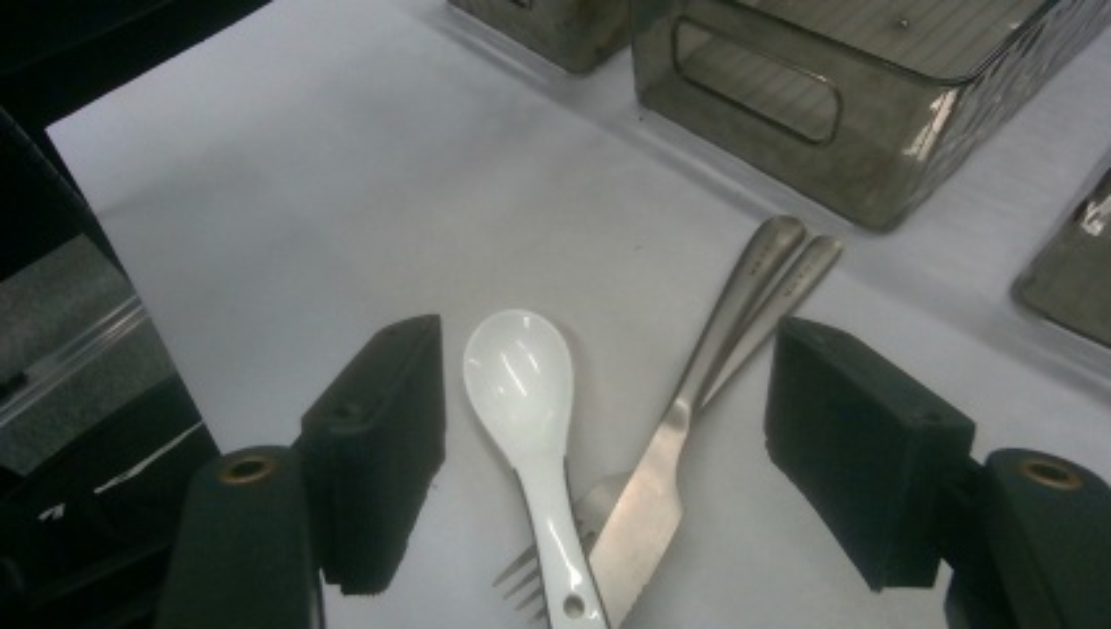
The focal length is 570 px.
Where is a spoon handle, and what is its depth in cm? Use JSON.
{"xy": [569, 577], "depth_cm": 16.6}
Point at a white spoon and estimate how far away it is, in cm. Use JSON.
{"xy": [520, 373], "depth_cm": 22.4}
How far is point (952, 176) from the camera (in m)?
0.25
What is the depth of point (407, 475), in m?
0.08
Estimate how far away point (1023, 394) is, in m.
0.20
